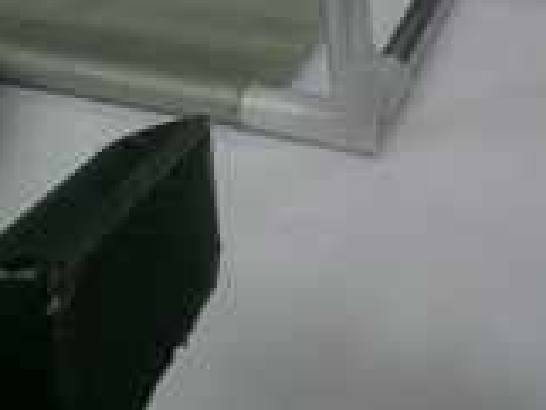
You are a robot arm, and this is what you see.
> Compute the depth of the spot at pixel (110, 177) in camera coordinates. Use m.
0.084
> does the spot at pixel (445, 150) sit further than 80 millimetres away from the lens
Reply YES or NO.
YES.
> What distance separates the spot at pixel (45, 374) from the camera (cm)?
7.1
